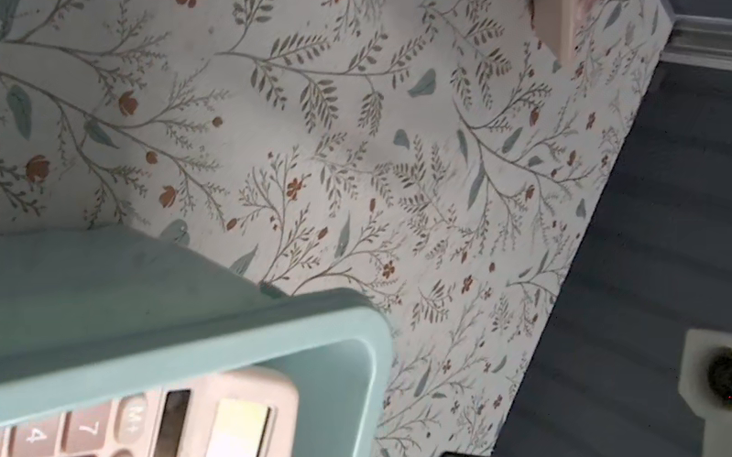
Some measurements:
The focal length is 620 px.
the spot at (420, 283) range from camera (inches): 21.4
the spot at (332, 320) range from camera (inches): 8.0
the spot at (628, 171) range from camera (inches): 33.9
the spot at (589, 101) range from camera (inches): 26.6
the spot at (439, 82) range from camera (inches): 18.7
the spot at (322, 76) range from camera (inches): 14.9
